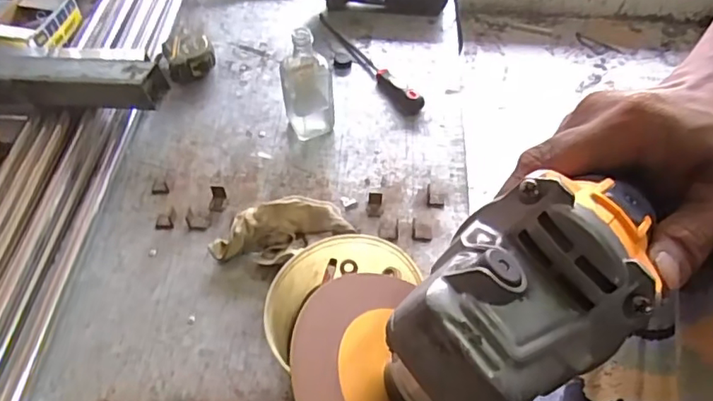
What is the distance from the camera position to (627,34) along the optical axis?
2.215 meters

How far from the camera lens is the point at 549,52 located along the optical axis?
2.221 meters

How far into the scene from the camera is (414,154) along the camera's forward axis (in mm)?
850

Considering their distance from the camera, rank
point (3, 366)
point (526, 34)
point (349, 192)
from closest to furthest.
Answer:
1. point (3, 366)
2. point (349, 192)
3. point (526, 34)

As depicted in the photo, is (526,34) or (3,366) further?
(526,34)

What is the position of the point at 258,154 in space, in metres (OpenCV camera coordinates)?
(-0.144, -0.069, 0.857)

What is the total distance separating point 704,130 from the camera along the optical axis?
244 mm

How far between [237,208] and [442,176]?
293 mm

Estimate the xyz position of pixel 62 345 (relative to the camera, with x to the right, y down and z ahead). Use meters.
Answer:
(-0.334, 0.165, 0.682)

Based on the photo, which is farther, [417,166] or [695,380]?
[417,166]

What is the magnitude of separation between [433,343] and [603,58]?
228.2 centimetres

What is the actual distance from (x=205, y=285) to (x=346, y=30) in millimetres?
532

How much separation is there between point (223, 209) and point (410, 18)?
0.503 metres

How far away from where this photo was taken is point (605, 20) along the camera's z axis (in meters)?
2.232

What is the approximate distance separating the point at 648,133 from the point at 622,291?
0.089 m

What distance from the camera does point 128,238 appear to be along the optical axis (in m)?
0.777

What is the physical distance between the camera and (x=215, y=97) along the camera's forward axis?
36.61 inches

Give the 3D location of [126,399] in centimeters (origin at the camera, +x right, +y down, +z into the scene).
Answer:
(-24.7, 21.6, 64.3)

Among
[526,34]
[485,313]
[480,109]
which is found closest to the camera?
[485,313]

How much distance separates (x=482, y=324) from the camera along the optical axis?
0.175 meters

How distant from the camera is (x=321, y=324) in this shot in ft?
0.711

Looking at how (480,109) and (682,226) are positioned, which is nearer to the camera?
(682,226)

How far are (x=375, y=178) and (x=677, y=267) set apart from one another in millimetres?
617
